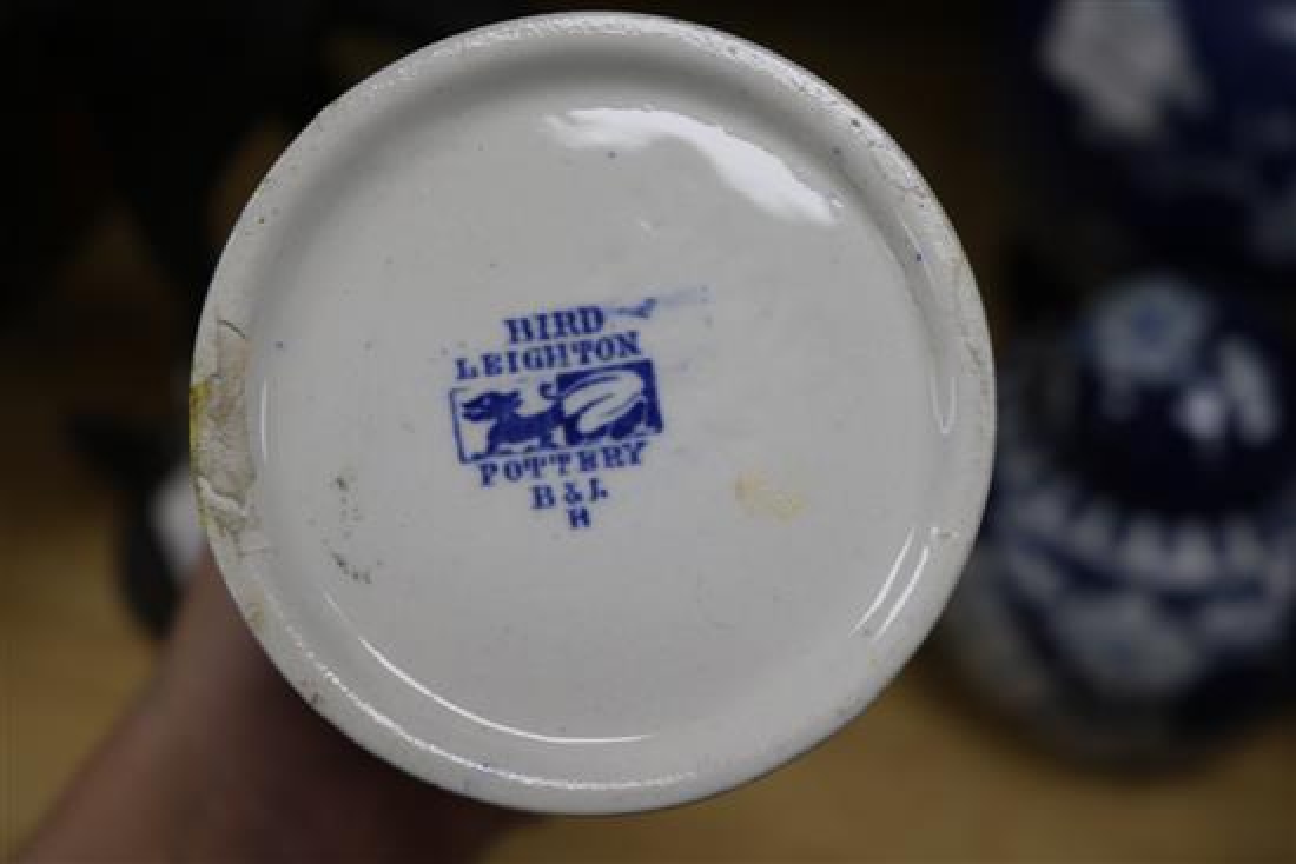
**Question:** gripper aperture needed for the blue printed maker's mark? Use cm. Roughly is fine.
**Answer:** 2

